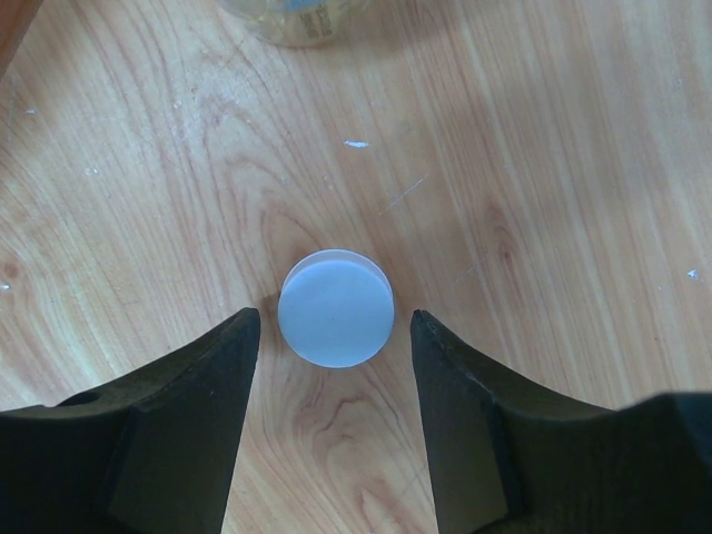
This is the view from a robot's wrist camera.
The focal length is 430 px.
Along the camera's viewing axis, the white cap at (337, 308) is 13.8 cm out.
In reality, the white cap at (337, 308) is 3.7 cm wide.
